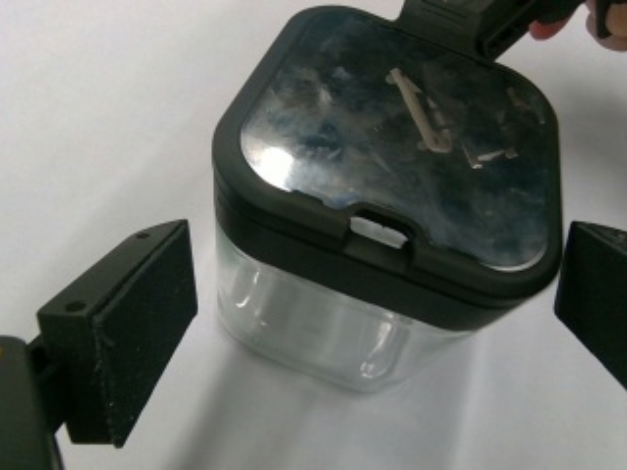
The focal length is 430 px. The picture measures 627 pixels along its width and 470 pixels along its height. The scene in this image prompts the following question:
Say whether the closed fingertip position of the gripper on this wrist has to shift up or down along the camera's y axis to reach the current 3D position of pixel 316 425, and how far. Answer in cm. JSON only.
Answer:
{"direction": "down", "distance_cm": 6.0}

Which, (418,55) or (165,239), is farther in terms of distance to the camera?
(418,55)

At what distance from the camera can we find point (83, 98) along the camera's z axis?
0.640 feet

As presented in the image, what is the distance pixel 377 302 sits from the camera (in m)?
0.086

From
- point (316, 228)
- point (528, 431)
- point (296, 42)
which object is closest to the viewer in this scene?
point (316, 228)

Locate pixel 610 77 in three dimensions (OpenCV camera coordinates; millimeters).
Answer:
(216, -115, 297)

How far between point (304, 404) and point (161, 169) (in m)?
0.111

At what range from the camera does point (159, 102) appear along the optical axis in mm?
202

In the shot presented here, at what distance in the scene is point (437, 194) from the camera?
0.085 meters

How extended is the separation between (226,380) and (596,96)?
0.297 meters

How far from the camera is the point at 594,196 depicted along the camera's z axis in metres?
0.224

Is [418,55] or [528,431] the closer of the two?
[418,55]

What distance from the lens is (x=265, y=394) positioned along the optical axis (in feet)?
0.458

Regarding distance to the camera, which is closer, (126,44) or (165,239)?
(165,239)

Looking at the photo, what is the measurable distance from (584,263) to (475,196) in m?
0.030

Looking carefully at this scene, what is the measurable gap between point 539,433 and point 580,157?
16.6 cm

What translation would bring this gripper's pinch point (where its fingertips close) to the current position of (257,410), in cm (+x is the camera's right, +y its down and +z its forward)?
(-3.3, 5.4, 2.6)

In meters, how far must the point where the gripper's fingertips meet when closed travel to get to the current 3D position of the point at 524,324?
0.101

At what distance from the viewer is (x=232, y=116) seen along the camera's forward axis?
88mm

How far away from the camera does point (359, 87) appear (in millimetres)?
99

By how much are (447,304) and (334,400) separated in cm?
7.7

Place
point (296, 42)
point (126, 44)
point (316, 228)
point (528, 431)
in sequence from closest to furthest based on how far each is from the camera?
point (316, 228) < point (296, 42) < point (528, 431) < point (126, 44)

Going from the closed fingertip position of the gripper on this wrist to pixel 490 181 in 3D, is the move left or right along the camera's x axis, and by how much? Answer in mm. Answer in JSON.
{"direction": "right", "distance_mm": 23}

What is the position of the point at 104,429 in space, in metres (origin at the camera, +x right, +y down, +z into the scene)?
(-0.033, 0.031, 0.069)

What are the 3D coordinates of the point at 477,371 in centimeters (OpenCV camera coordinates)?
(6.2, 5.1, 15.7)

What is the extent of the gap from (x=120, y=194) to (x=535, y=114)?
0.489ft

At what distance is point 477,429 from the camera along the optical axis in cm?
14.5
